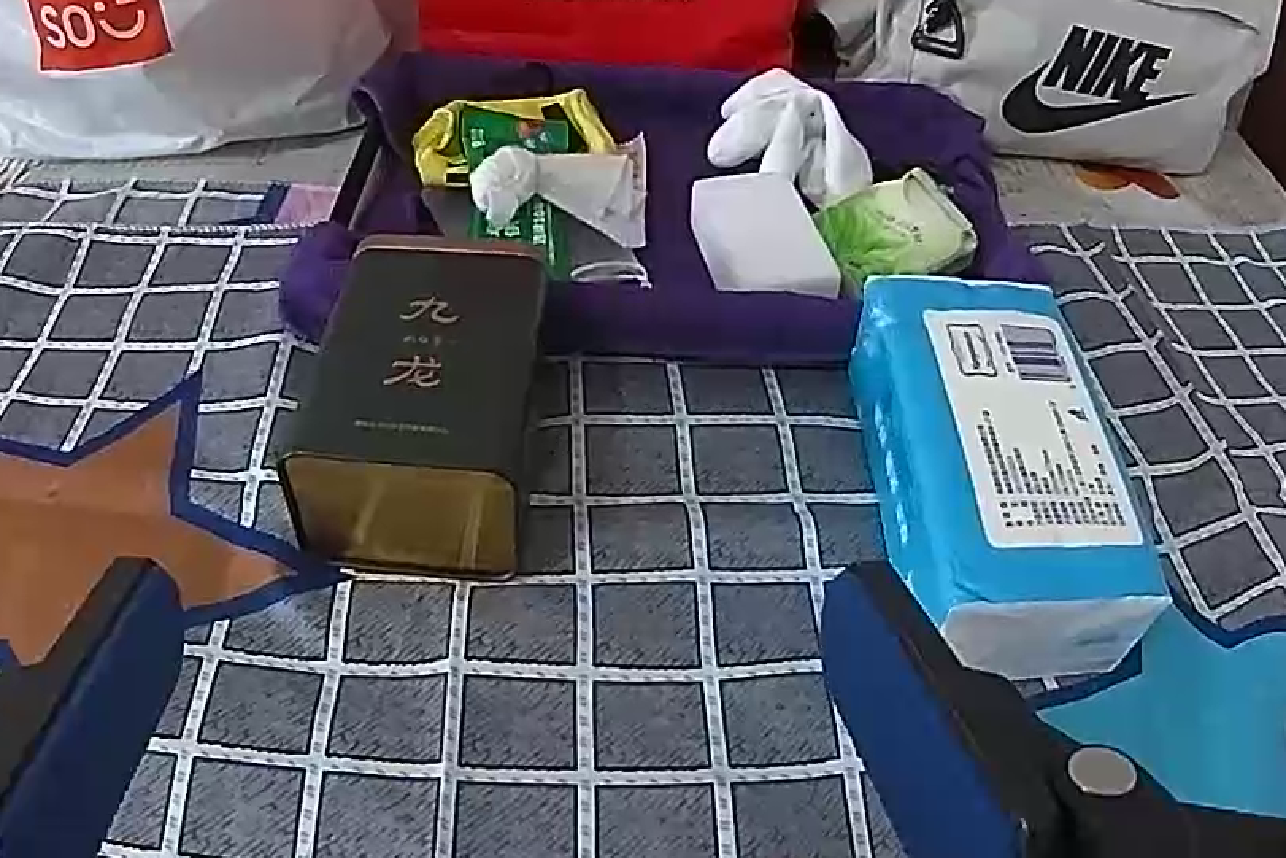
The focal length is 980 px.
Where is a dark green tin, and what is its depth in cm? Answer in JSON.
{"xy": [418, 405], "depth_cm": 32.1}
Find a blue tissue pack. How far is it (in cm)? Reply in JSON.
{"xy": [997, 453], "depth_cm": 30.6}
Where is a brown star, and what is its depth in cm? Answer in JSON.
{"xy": [61, 548], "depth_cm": 34.5}
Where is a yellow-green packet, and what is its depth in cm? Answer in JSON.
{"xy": [505, 135], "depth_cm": 49.5}
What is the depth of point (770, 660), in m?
0.313
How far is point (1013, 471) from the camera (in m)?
0.299
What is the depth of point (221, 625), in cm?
32.6
